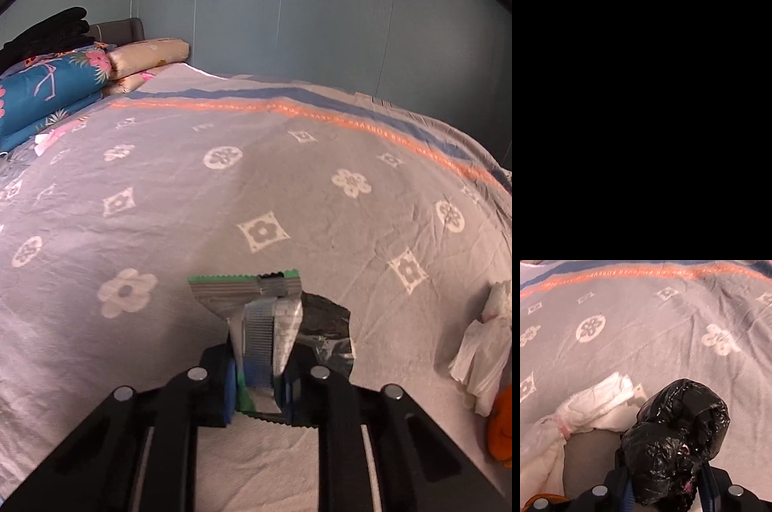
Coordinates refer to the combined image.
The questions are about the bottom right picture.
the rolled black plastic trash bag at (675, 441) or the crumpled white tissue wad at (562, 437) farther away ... crumpled white tissue wad
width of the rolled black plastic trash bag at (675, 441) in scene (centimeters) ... 4.7
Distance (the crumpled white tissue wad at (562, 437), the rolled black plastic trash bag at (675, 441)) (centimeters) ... 9.7
